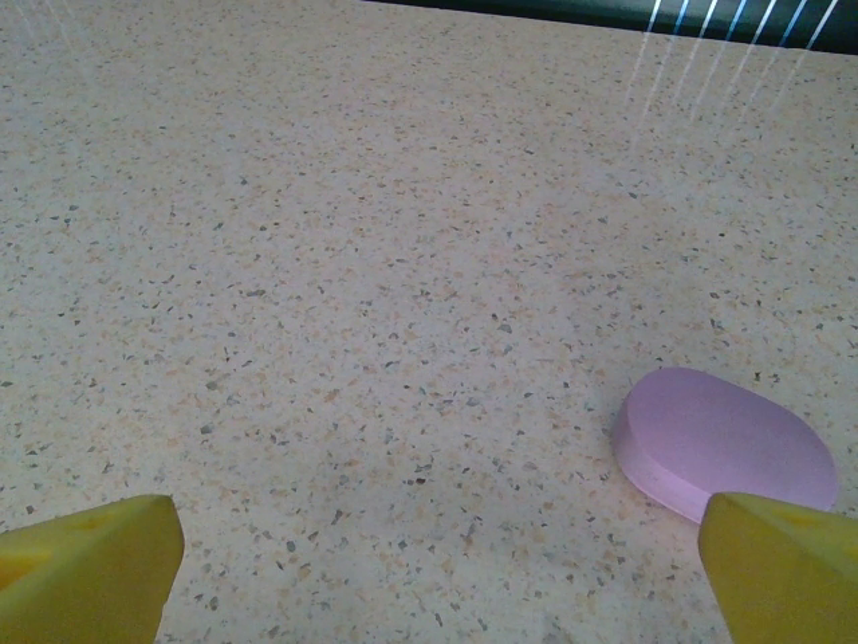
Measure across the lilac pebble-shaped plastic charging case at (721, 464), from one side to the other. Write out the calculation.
Actual size ≈ 4.4 cm
Edge pixels: (694, 520), (757, 394)
Size in pixels = √((757 - 694)² + (520 - 394)²) = 141 px
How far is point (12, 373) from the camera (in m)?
0.188
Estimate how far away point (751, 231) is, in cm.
24.0
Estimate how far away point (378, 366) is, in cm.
19.2
